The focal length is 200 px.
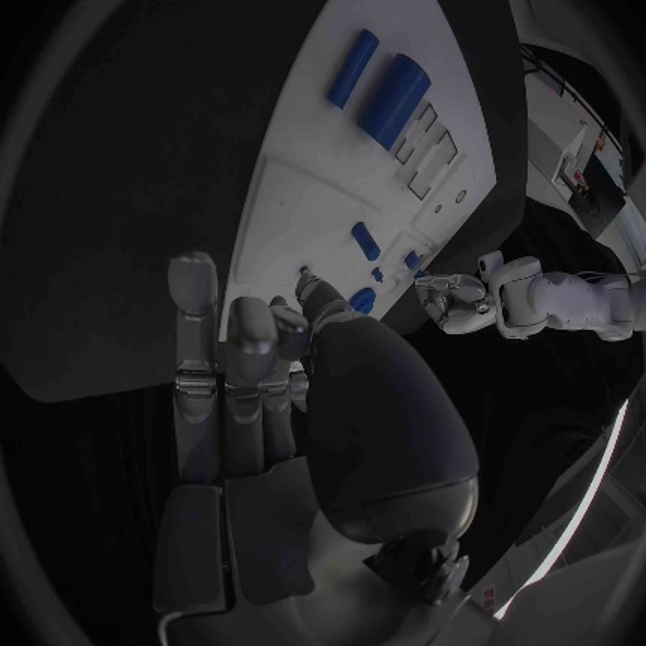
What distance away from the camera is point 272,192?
5.72 inches

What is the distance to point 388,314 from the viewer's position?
497mm

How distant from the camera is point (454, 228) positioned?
330mm

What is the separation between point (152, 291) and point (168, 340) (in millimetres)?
75

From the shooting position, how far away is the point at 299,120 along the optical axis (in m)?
0.122

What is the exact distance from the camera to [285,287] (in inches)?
9.72

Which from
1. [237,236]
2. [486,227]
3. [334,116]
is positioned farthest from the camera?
[486,227]

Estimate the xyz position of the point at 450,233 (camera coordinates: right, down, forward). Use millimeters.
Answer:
(248, -144, 335)

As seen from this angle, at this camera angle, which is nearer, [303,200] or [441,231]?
[303,200]

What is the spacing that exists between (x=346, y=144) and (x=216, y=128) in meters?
0.107

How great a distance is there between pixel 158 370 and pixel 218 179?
24.6 cm

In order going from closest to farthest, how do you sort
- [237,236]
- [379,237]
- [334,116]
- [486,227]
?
1. [334,116]
2. [237,236]
3. [379,237]
4. [486,227]

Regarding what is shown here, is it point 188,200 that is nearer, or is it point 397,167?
point 188,200

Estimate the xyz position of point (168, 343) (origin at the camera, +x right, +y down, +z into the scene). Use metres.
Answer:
(-0.203, 0.020, 0.219)

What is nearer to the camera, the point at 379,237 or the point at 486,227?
the point at 379,237

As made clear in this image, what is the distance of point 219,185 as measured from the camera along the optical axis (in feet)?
0.446

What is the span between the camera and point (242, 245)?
16.7 centimetres

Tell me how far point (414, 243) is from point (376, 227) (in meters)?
0.118

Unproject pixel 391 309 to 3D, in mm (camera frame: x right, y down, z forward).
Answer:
(173, -28, 488)

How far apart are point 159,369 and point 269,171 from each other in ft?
0.889

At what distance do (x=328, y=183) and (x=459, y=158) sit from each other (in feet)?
0.627

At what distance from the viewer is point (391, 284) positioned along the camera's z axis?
0.387m

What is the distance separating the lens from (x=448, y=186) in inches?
9.18
